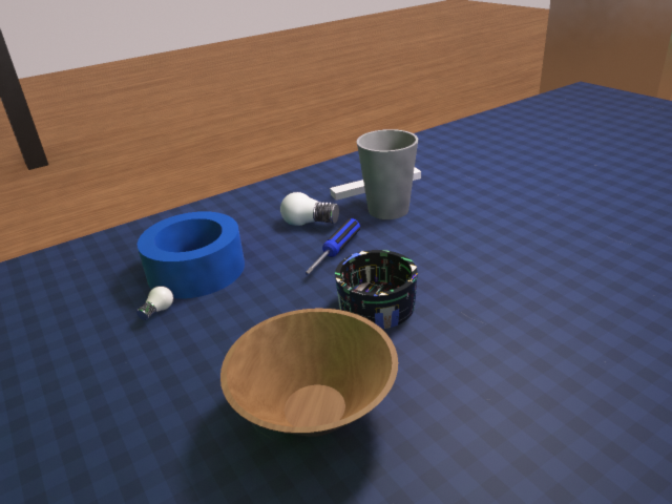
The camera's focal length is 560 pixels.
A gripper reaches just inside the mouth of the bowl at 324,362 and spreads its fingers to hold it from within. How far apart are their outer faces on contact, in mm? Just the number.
128

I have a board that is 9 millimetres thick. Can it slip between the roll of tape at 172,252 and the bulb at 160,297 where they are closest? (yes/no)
no

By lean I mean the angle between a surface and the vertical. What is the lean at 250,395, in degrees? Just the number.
38

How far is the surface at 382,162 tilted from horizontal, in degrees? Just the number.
83

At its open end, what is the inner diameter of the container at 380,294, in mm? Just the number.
71

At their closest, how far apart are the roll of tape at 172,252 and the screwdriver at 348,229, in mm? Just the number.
78

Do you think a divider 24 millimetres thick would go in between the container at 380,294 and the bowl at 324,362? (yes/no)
yes

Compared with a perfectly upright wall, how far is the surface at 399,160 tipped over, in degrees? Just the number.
7

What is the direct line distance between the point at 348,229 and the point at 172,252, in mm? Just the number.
206

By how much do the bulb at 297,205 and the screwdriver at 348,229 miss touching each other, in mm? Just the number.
13

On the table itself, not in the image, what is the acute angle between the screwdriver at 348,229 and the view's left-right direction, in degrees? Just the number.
62

